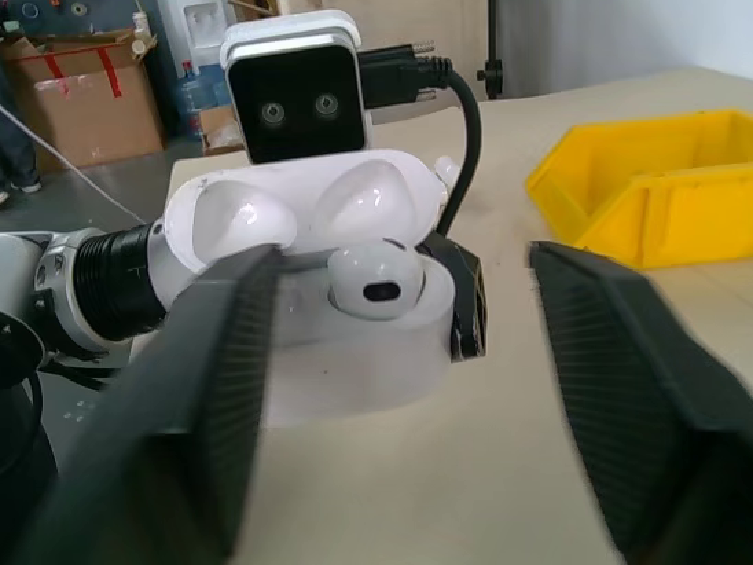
1. Do you know how wide the earbud is?
1.6 centimeters
2. please estimate depth for the earbud
11.0 centimeters
